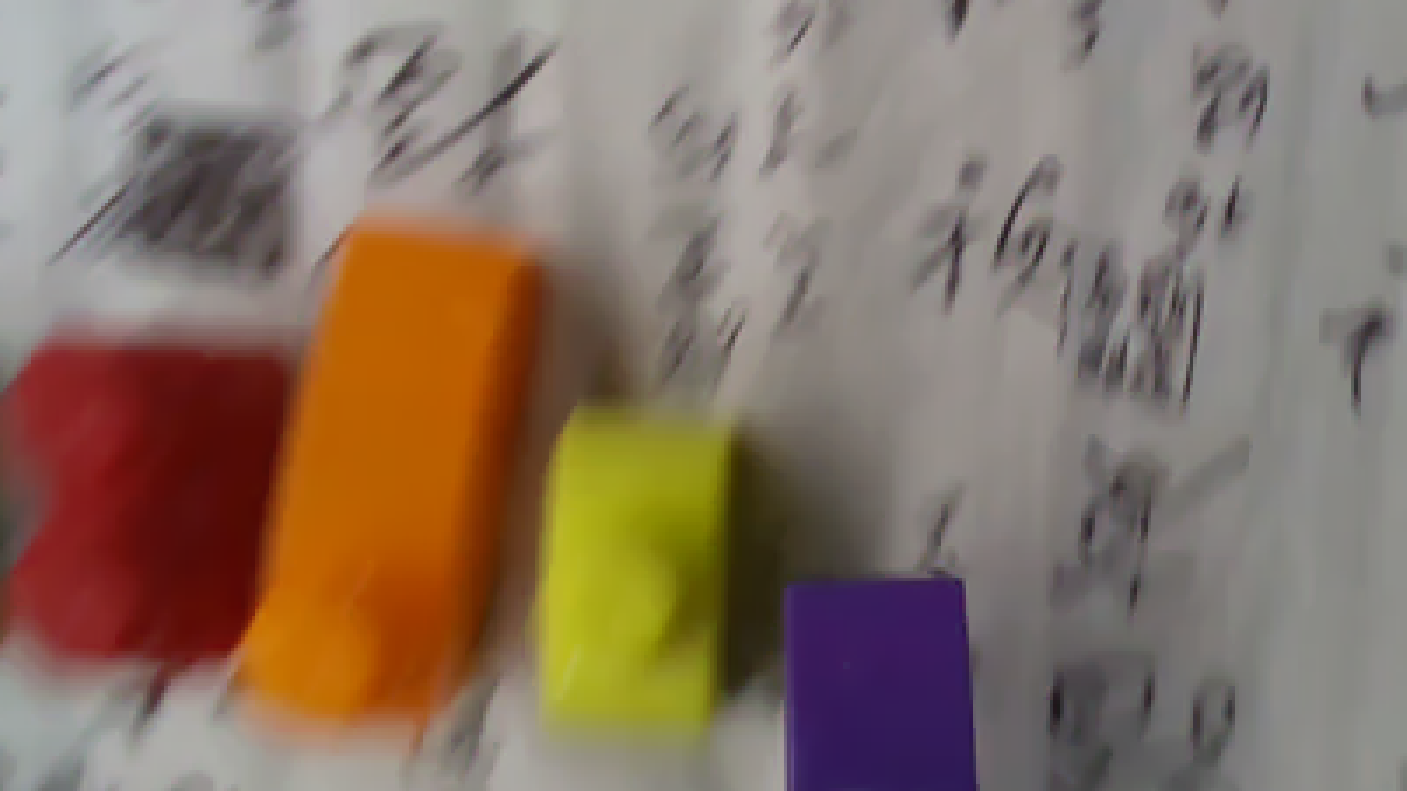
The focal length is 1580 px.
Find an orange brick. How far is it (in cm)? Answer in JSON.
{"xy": [414, 379], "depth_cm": 28.3}
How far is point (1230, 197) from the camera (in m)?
0.32
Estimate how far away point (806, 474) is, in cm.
31.8
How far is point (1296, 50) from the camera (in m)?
0.32
